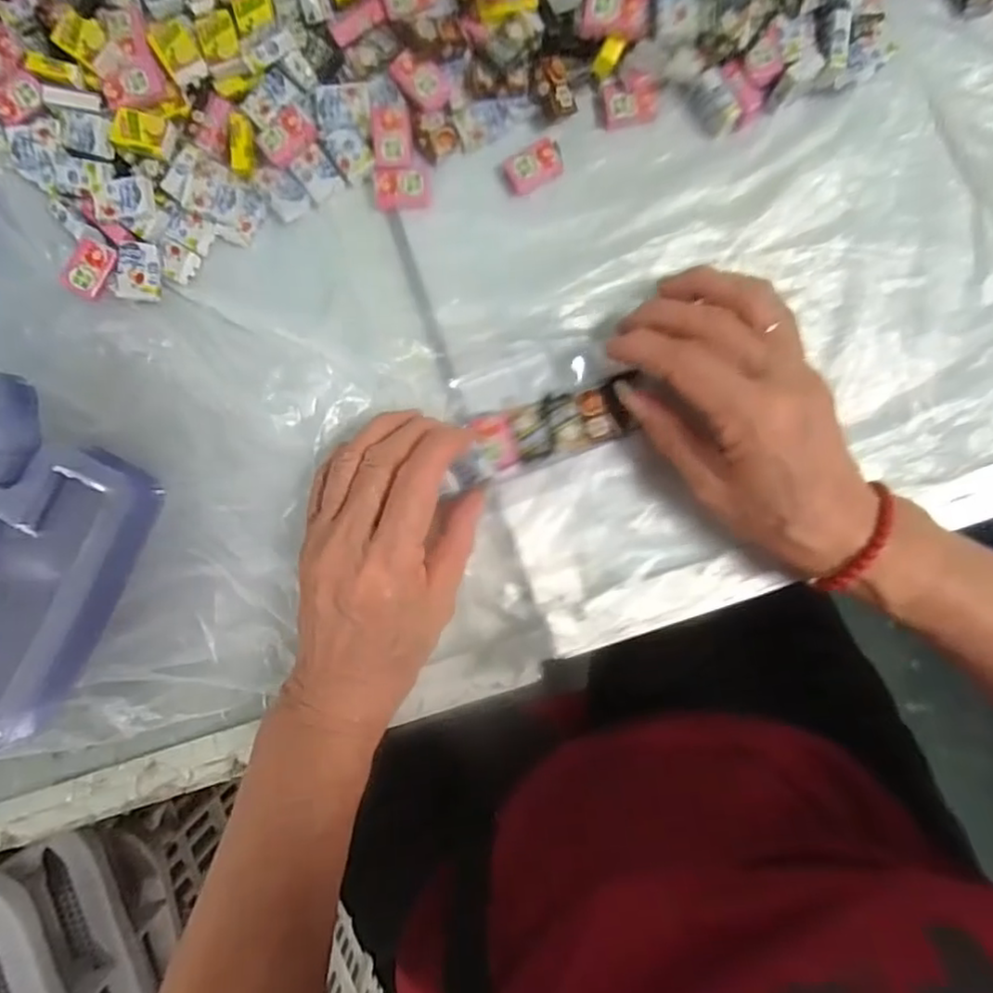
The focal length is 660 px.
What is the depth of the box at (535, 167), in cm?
31.5
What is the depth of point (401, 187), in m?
0.31
